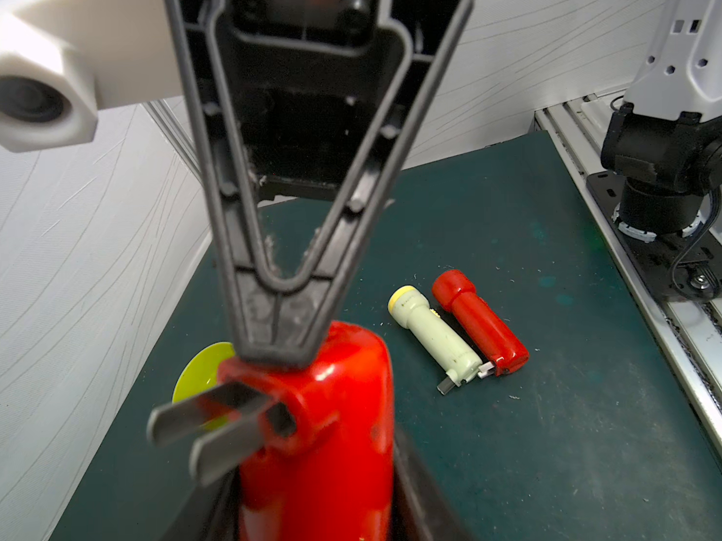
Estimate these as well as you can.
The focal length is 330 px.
Operator: camera to the surface at (31, 301) distance pls
Report lengths in cm. Digits only.
Robot: 41.9
Operator: From where this photo was taken, how far away is the surface at (638, 443)? Report lengths in cm. Digits only.
Robot: 31.4
Operator: So how far away from us is the surface at (61, 347) in this picture? Report lengths in cm. Digits only.
Robot: 45.0
Operator: Order the surface at (108, 518) and the red flashlight at pixel (323, 452) by distance to the camera: which is closest?
Robot: red flashlight at pixel (323, 452)
Operator: Range to the surface at (609, 340)? Report lengths in cm. Digits only.
Robot: 37.0
